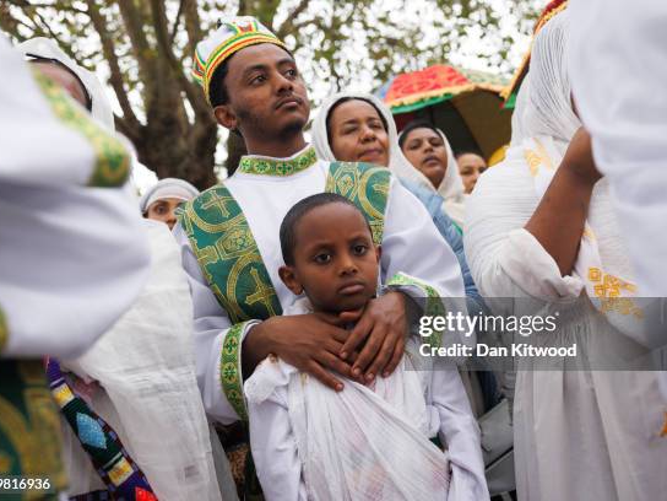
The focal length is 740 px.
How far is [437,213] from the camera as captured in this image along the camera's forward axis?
9.93ft

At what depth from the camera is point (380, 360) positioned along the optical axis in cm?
217

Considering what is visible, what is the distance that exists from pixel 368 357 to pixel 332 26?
625 centimetres

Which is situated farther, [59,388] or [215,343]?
[215,343]

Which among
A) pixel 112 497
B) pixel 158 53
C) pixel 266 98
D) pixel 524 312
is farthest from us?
pixel 158 53

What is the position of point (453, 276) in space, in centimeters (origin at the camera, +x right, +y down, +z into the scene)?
(40, 9, 251)

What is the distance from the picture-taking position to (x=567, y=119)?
2.34 meters

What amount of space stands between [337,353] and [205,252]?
68 cm

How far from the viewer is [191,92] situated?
6956mm

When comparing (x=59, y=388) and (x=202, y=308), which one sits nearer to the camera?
(x=59, y=388)

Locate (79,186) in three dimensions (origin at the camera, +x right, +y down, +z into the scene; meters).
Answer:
(-0.35, -0.09, 1.03)

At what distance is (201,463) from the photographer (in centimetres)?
206

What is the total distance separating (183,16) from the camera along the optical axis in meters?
7.38

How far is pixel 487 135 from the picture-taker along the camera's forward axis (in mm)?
6989

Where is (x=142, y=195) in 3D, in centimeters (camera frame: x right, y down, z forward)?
(-130, -37, 508)

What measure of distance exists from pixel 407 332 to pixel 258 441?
1.84 ft

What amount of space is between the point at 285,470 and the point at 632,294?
107 cm

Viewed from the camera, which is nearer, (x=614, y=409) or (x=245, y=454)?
(x=614, y=409)

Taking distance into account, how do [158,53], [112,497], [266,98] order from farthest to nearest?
[158,53] > [266,98] > [112,497]

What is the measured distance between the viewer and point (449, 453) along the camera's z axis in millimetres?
2151

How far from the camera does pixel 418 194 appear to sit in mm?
3073

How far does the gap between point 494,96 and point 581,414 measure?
17.0 feet

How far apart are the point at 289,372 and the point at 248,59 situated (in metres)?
1.28
